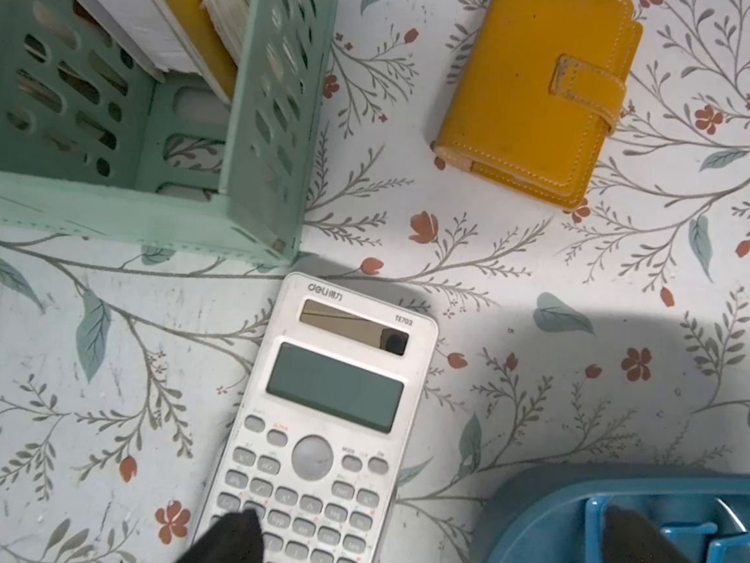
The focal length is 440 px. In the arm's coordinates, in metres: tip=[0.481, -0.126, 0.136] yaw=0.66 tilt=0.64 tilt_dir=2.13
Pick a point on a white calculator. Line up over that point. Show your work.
White calculator: pixel (323, 422)
Spot straight below the gripper: (407, 444)
Error right in the picture ≈ -0.037 m
Error up in the picture ≈ 0.010 m
Picture right, in the arm's axes = (cos(yaw), sin(yaw)) = (cos(0.66), sin(0.66)) = (0.790, 0.613)
Picture up, in the arm's axes = (-sin(yaw), cos(yaw)) = (-0.613, 0.790)
Move = error right × picture right + error up × picture up = -0.037 × (0.790, 0.613) + 0.010 × (-0.613, 0.790) = (-0.035, -0.015) m
New position = tip + move = (0.481, -0.126) + (-0.035, -0.015) = (0.446, -0.141) m
Length of the move = √((-0.035)² + (-0.015)²) = 0.038 m
Lined up to begin with (within 0.02 m)? 0.038 ≥ 0.02, so no
